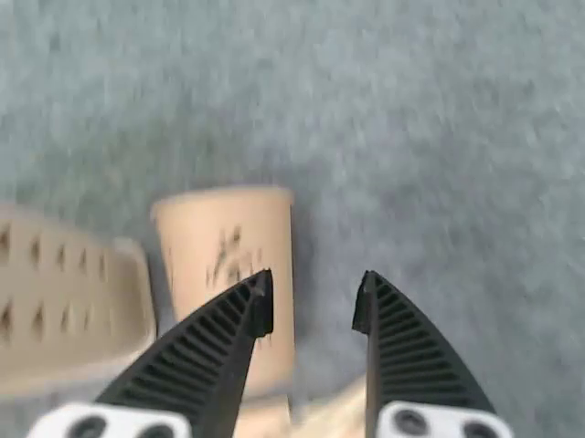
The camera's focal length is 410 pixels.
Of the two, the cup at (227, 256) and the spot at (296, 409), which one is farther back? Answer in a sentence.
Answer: The spot at (296, 409) is deeper.
